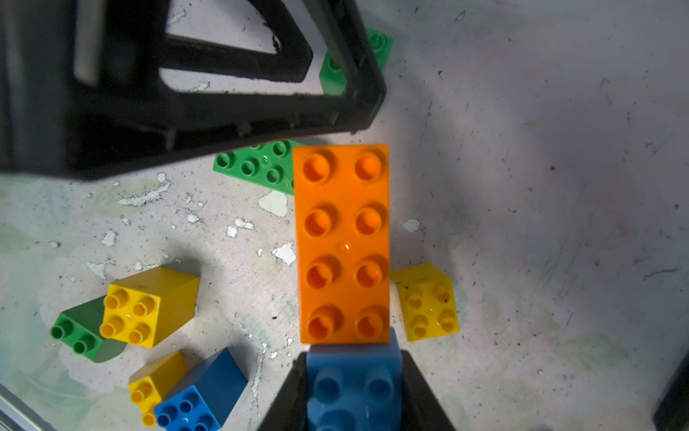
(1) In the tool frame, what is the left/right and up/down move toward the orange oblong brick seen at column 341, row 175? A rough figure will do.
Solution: 3 millimetres to the left; 65 millimetres up.
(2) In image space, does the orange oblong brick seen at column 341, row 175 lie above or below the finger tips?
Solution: Above.
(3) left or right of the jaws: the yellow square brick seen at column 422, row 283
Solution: Right.
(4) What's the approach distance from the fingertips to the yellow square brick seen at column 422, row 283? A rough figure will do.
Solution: 52 millimetres.
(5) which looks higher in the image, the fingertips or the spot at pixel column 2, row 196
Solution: The spot at pixel column 2, row 196.
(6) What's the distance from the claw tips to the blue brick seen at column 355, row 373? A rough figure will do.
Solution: 19 millimetres.
